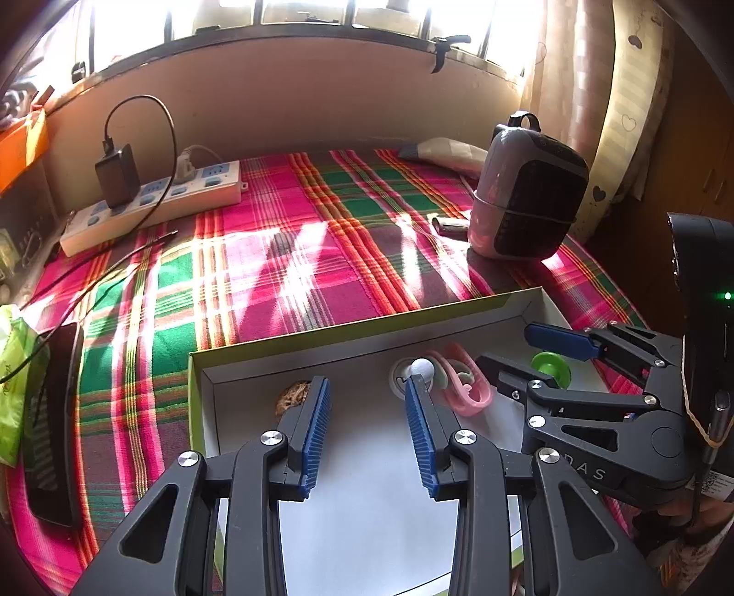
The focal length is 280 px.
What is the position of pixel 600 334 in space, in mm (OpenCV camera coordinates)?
(152, 15, 137)

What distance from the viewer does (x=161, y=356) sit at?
152 millimetres

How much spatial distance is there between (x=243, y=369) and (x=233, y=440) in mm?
41

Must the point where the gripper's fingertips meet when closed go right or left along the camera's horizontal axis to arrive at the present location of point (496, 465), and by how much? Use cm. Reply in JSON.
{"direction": "right", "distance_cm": 3.6}

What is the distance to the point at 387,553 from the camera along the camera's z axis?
10.4 centimetres

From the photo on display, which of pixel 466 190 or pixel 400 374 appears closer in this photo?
pixel 400 374

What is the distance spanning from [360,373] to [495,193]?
0.180m

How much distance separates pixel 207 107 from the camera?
28.9 cm

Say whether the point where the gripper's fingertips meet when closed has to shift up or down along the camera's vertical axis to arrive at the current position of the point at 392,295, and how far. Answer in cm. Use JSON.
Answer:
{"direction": "up", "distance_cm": 4.7}

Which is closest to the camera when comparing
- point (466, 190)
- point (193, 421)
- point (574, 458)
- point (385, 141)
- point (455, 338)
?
point (574, 458)

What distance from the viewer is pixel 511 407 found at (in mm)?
164

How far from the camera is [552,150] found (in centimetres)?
16.9

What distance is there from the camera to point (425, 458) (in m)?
0.077

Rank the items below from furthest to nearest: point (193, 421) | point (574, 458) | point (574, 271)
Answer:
point (574, 271) → point (193, 421) → point (574, 458)

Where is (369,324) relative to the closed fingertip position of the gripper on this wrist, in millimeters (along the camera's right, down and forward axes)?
(1, -28, 22)

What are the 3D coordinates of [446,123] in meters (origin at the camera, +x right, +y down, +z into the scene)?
(0.156, -0.369, 0.450)

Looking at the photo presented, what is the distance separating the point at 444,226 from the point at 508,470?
253 mm

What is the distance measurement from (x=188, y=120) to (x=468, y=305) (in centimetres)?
45.2

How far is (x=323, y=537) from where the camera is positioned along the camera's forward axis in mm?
106

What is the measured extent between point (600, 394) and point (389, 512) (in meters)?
0.118

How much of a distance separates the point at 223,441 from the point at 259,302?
100 millimetres

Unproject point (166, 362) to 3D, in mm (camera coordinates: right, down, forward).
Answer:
(-132, 34, 151)

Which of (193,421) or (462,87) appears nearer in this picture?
(193,421)

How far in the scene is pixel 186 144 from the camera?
31.4 cm

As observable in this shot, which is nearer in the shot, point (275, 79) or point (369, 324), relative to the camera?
point (369, 324)

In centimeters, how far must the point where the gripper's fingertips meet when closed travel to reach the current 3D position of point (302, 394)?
3.2

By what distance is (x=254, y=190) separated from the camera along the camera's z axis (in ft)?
0.960
